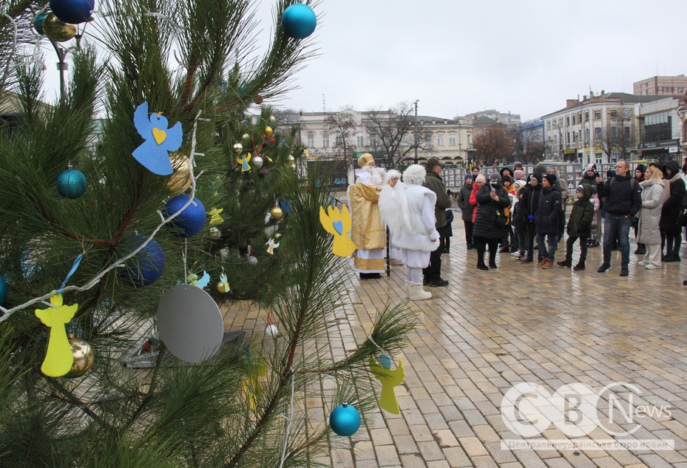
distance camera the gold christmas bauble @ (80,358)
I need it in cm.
115.3 centimeters

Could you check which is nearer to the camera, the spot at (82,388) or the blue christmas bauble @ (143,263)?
the blue christmas bauble @ (143,263)

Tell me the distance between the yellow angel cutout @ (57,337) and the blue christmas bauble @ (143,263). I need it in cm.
16.8 centimeters

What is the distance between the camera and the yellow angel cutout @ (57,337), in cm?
107.6 centimeters

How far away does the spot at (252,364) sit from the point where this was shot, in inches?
52.9 inches

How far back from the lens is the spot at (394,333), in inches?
51.7 inches

